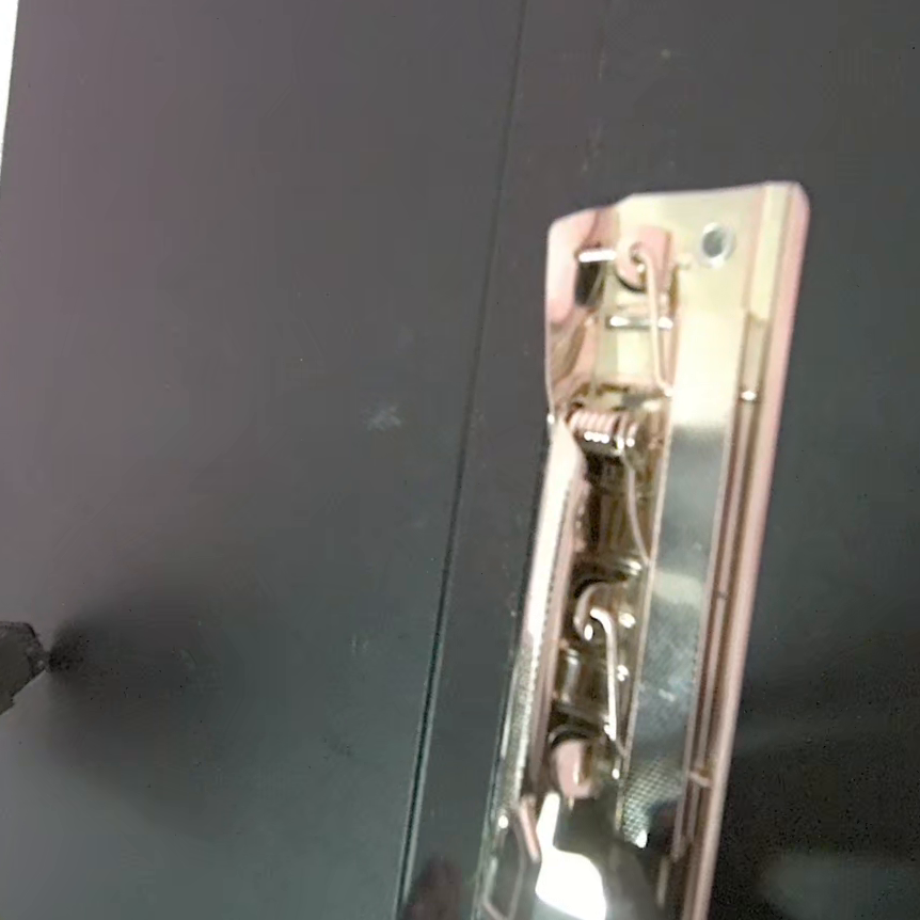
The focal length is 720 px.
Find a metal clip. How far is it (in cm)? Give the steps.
Pixel: (669, 273)
Endpoints: (534, 549), (755, 573)
Apparent size = sqrt((755 - 534)^2 + (573 - 549)^2) = 222 px
True size ≈ 3.1 cm
Depth = focal length * true size / apparent size = 720 * 3.1 / 222 = 10.1 cm
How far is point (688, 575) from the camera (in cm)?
9.7
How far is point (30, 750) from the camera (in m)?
0.221
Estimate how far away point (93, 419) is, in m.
0.204
